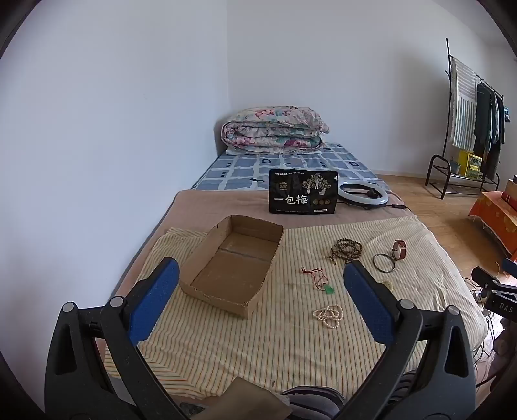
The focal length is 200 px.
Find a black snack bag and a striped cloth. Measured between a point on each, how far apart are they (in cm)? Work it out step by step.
Black snack bag: at (303, 191), depth ≈ 65.2 cm
Striped cloth: at (258, 342), depth ≈ 30.2 cm
Difference across the image ≈ 33.2 cm
Depth difference = 65.2 − 30.2 = 35.0 cm
Distance = √(difference across the image² + depth difference²) = √(33.2² + 35.0²) = 48.2 cm
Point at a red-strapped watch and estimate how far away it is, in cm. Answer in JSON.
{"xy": [399, 250], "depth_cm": 43.6}
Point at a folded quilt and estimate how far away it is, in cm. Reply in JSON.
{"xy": [275, 130], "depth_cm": 129.3}
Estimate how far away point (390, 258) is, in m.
0.45
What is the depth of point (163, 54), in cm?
53.7
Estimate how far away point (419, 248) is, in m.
0.46
